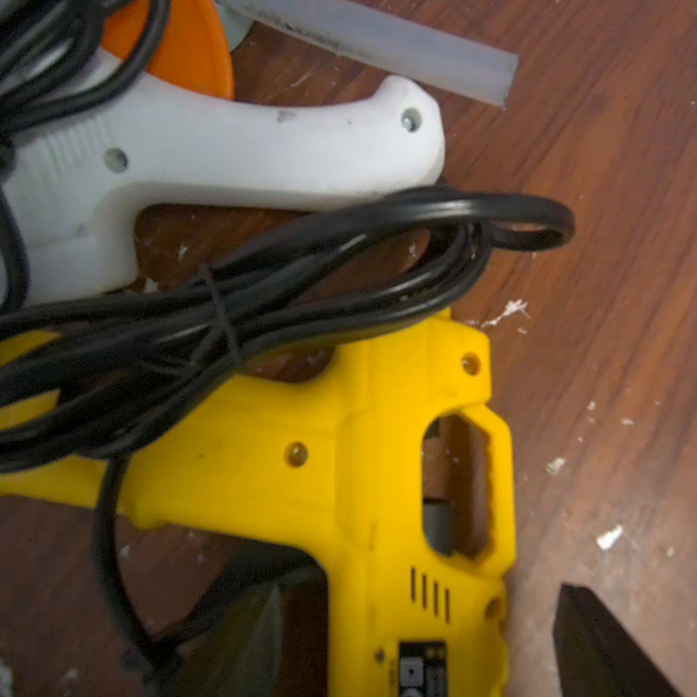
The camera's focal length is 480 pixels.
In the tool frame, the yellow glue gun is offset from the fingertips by 1 inch left, 1 inch up and 0 inches forward.
